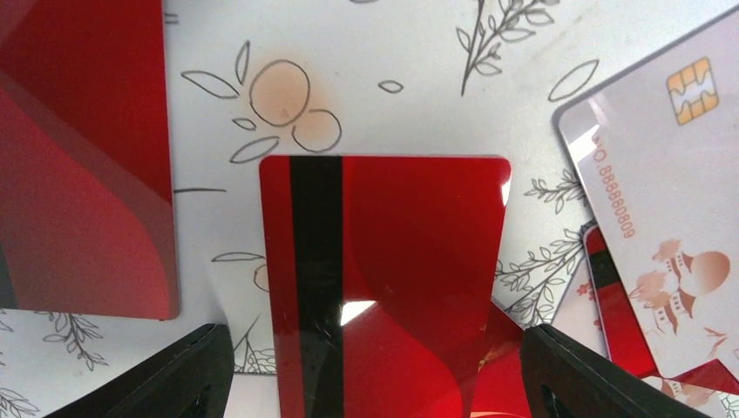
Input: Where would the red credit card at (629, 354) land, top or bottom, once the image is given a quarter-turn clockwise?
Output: Bottom.
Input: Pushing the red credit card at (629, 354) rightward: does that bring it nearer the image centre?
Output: No.
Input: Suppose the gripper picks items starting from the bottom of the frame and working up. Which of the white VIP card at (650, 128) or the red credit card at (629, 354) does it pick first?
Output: The red credit card.
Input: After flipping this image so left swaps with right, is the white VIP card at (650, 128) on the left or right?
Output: Left.
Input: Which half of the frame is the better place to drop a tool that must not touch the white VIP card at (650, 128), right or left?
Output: Left.
